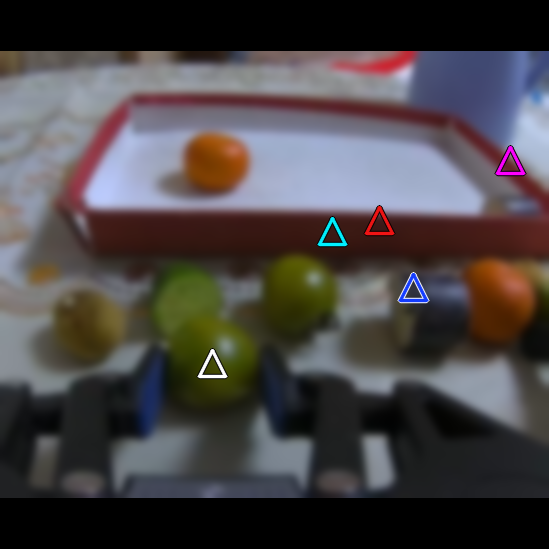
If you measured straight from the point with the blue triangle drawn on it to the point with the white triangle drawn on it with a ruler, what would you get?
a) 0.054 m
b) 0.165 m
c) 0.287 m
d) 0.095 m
d

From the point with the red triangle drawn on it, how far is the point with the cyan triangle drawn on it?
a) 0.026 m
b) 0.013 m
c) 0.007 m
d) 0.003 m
a

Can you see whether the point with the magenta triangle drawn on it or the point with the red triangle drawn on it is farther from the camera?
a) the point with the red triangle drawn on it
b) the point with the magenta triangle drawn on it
b

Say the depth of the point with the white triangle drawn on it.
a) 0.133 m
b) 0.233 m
a

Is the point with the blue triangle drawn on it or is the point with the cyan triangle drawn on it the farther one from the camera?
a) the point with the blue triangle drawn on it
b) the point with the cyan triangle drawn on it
b

